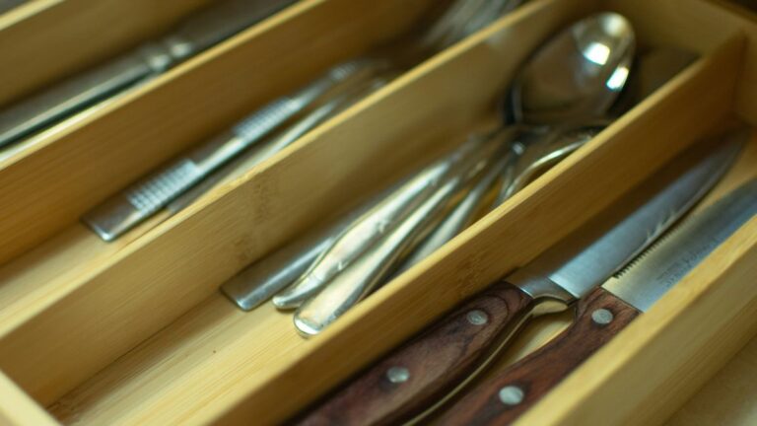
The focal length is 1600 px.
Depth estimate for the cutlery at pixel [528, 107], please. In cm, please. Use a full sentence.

The cutlery at pixel [528, 107] sits 57.5 centimeters from the camera.

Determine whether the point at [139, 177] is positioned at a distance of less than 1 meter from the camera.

Yes

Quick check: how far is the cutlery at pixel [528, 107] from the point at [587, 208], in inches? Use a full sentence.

Going straight from the cutlery at pixel [528, 107] to the point at [587, 208] covers 2.4 inches.

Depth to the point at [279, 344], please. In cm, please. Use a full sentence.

From where the picture was taken, the point at [279, 344] is about 49.7 centimeters away.

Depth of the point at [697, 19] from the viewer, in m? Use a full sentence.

The point at [697, 19] appears at a camera distance of 0.570 meters.

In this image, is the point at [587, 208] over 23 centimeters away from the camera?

Yes

